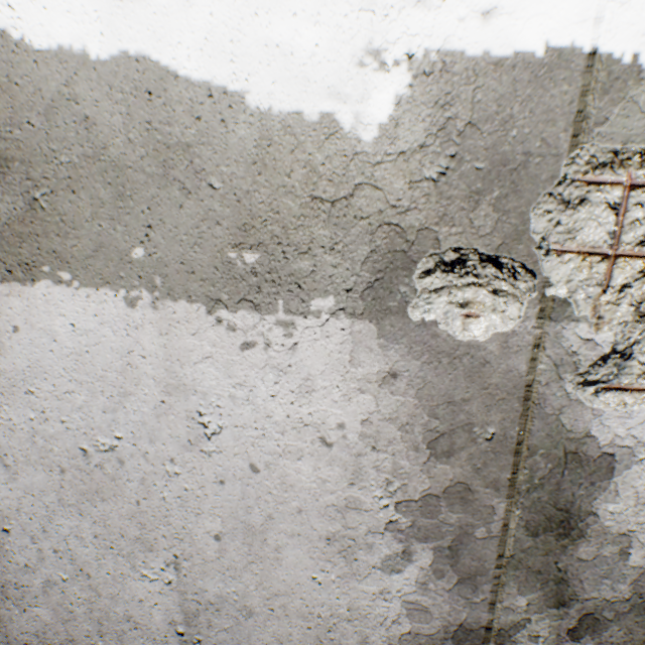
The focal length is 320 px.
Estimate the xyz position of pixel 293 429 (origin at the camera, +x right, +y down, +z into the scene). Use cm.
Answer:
(-6, 23, 69)

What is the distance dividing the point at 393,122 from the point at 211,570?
1.04 metres

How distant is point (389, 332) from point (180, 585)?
30.9 inches

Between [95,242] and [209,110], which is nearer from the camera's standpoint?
[209,110]

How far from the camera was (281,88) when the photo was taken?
1.87 feet

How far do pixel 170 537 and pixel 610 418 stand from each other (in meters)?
0.98

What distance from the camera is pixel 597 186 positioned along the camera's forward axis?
0.56m

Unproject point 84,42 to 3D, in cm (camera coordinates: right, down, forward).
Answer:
(-43, -50, 58)

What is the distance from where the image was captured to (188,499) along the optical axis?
0.74m

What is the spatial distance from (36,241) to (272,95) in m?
0.56

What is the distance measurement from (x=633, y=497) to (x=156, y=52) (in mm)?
1256

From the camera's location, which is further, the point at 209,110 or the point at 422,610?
the point at 422,610

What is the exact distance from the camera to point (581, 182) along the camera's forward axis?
565mm

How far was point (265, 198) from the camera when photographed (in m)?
0.61

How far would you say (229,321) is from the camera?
0.66m

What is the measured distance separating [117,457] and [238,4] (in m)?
0.92

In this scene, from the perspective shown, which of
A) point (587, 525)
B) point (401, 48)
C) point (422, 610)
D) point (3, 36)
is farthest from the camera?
point (422, 610)

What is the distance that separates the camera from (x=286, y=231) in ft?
2.03

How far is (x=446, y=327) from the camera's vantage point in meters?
0.63

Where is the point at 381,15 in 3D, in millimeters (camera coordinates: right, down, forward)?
(98, -509, 535)

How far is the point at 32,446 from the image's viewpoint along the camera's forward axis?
29.2 inches

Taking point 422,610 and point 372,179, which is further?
point 422,610

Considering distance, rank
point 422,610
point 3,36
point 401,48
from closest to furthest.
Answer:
point 401,48, point 3,36, point 422,610
